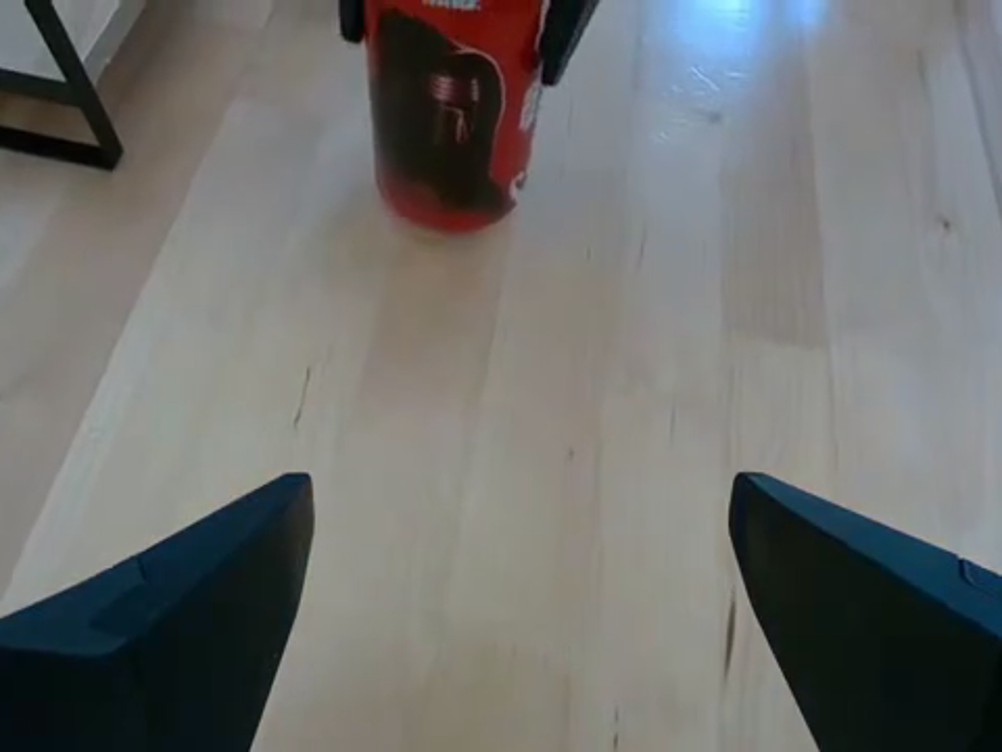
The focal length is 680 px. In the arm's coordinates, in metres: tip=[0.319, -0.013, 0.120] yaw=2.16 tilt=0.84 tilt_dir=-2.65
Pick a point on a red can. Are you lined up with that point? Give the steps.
Red can: at (462, 65)
Where the gripper would land if lowered vertically: (442, 623)
Gap right in the picture ≈ -0.004 m
Gap up in the picture ≈ 0.151 m
Picture right, in the arm's axes = (cos(yaw), sin(yaw)) = (cos(2.16), sin(2.16)) = (-0.556, 0.831)
Picture up, in the arm's axes = (-sin(yaw), cos(yaw)) = (-0.831, -0.556)
Move = gap right * picture right + gap up * picture up = -0.004 * (-0.556, 0.831) + 0.151 * (-0.831, -0.556) = (-0.123, -0.087) m
Goal = tip + move = (0.319, -0.013) + (-0.123, -0.087) = (0.196, -0.100) m
Length of the move = sqrt((-0.123)^2 + (-0.087)^2) = 0.151 m
Lined up (within 0.02 m)? 0.151 >= 0.02, so no
